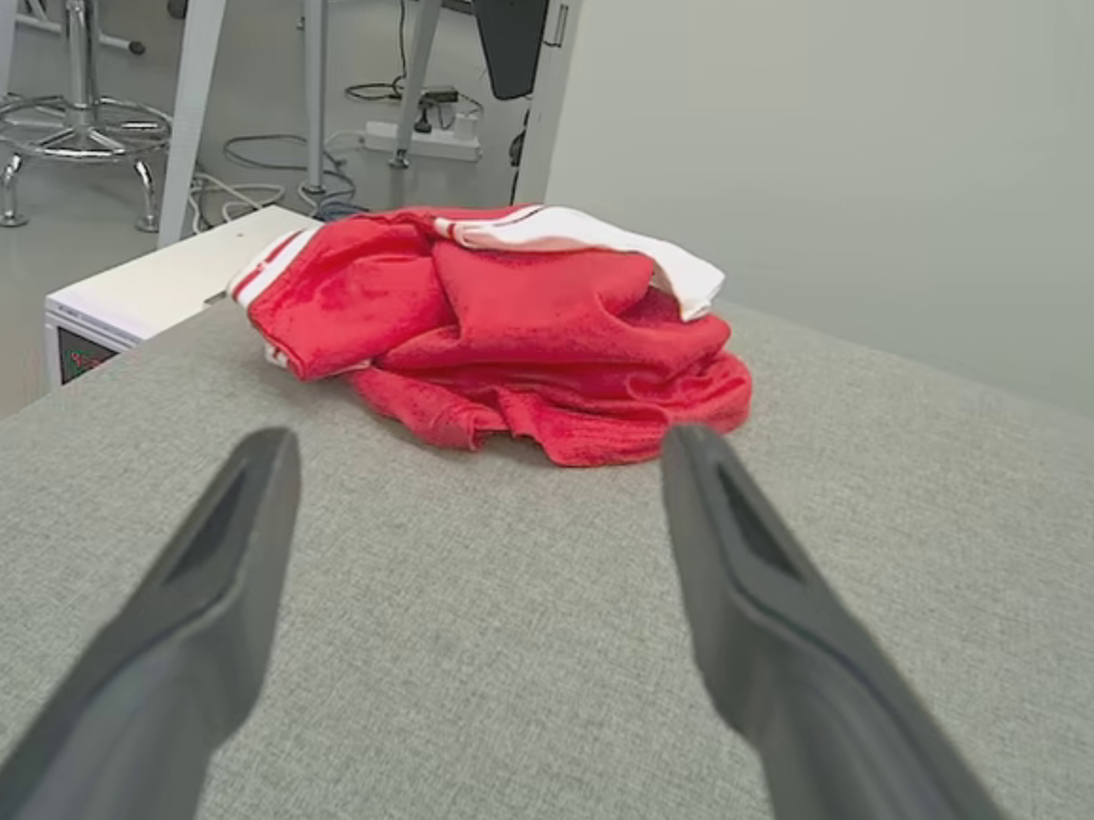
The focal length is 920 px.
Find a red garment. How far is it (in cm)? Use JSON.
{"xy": [532, 343], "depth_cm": 35.2}
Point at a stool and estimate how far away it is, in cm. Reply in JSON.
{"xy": [88, 129], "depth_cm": 139.0}
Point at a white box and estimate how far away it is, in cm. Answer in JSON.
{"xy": [112, 309], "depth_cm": 82.9}
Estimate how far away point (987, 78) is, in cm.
62.8
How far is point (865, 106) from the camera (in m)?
0.676
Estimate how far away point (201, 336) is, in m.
0.443
